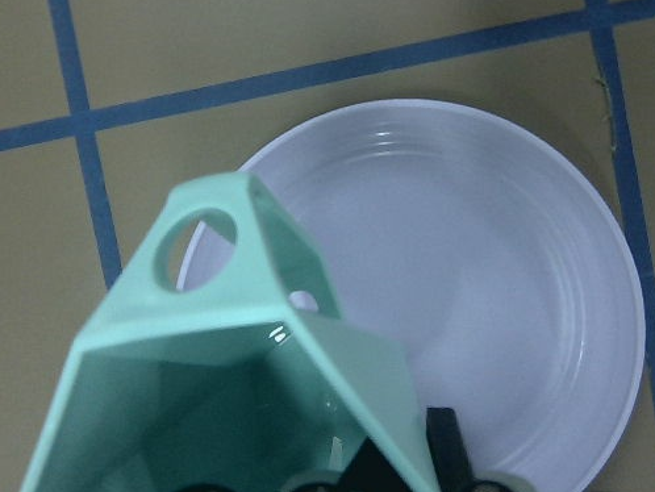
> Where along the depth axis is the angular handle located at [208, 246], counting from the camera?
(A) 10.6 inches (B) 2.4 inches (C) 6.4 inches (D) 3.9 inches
A
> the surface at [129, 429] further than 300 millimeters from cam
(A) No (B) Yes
A
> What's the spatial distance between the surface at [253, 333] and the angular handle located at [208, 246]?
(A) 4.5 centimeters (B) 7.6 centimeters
B
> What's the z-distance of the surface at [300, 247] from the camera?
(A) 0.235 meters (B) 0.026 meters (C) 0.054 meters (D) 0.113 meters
A
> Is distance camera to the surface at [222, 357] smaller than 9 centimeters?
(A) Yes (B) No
B
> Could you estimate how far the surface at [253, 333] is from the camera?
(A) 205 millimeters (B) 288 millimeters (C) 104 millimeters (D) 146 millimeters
A
